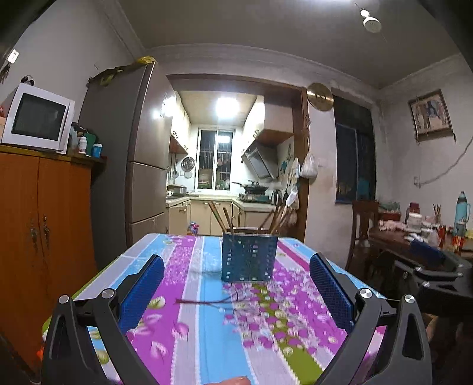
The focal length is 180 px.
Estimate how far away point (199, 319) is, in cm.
29.9
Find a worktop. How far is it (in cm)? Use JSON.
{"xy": [204, 332], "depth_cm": 26.3}
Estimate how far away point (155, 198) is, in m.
1.223
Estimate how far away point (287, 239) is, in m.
0.923
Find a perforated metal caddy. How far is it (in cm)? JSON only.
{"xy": [249, 257], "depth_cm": 45.6}
